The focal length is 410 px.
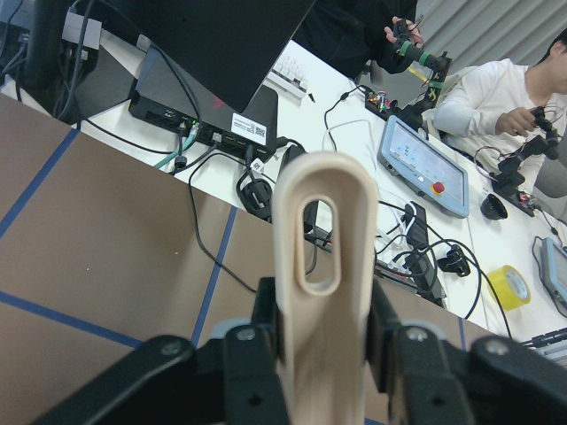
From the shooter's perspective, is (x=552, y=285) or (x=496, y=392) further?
(x=552, y=285)

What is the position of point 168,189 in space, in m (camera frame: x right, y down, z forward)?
(-0.168, -0.028, 0.571)

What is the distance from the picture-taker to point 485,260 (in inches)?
41.76

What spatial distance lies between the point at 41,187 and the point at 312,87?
2.488ft

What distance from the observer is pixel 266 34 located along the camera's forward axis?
0.485 metres

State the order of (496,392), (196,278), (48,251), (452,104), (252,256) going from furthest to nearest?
(452,104), (252,256), (196,278), (48,251), (496,392)

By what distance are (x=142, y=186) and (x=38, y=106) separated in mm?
206

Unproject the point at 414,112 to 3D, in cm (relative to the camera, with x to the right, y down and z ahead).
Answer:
(37.2, -29.4, 125.0)

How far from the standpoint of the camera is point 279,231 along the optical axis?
13.4 centimetres

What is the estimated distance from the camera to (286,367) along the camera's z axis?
0.464 feet

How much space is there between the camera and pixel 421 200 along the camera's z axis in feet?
3.456

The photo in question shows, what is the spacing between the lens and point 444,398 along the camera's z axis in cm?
7.7

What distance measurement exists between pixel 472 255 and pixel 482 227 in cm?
16.5

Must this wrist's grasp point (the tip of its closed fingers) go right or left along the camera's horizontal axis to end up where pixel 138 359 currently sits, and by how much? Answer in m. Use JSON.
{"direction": "left", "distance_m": 0.048}

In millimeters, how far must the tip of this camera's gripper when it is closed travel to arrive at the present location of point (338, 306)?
9

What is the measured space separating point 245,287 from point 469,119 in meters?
1.115

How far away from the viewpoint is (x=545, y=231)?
1.375 meters

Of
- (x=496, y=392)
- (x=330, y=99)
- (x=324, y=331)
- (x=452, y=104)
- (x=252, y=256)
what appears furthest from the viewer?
(x=452, y=104)

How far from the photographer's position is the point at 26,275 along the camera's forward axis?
42.3cm

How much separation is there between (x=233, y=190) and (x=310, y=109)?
0.394 meters

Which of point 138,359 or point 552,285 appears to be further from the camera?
point 552,285

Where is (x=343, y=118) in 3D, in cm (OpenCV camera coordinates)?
(13.8, -24.2, 108.7)

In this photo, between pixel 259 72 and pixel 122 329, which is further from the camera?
pixel 259 72

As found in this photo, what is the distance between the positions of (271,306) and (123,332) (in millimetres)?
373

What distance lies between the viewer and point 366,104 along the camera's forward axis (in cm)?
118.5

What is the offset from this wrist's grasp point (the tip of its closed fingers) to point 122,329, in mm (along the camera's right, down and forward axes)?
(-193, 91, 288)

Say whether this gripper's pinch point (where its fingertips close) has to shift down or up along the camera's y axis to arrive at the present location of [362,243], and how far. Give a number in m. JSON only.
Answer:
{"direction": "up", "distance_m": 0.028}
